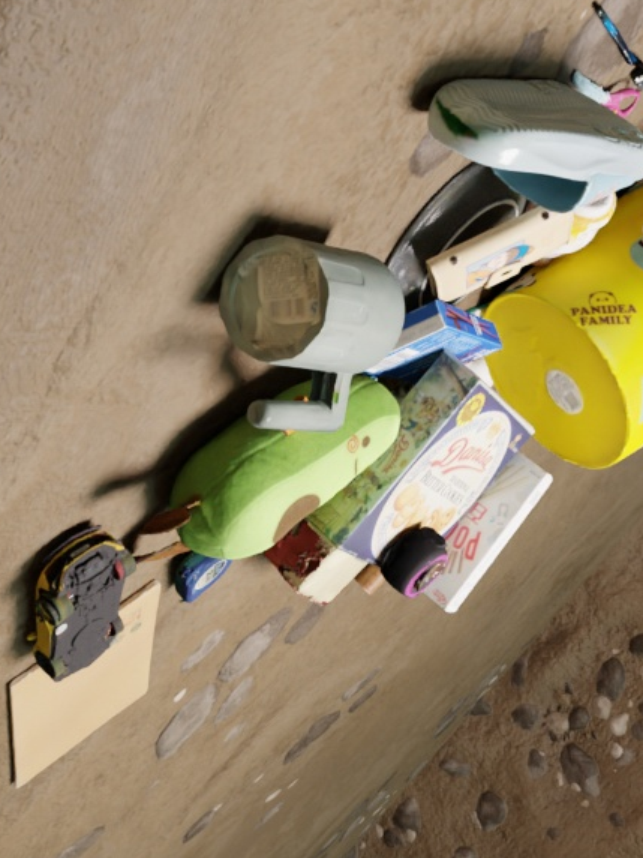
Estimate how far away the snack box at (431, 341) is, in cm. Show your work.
Opposite edges: (362, 372), (498, 335)
Real span ≈ 11.6 cm
Span in pixels = √((498 − 362)² + (372 − 335)²) = 141 px
Focal length ≈ 1380 px
Depth = focal length × real span / span in pixels = 1380 × 11.6 / 141 = 113.5 cm
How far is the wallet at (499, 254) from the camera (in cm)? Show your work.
Opposite edges: (430, 285), (573, 216)
Real span ≈ 12.1 cm
Span in pixels = √((573 − 430)² + (285 − 216)²) = 159 px
Depth = focal length × real span / span in pixels = 1380 × 12.1 / 159 = 105.0 cm
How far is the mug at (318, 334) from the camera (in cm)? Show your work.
Opposite edges: (309, 241), (309, 433)
Real span ≈ 12.3 cm
Span in pixels = 433 − 241 = 192 px
Depth = focal length × real span / span in pixels = 1380 × 12.3 / 192 = 88.4 cm
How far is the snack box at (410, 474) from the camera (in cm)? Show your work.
Opposite edges: (482, 365), (332, 547)
Real span ≈ 20.2 cm
Span in pixels = √((482 − 332)² + (547 − 365)²) = 236 px
Depth = focal length × real span / span in pixels = 1380 × 20.2 / 236 = 118.1 cm
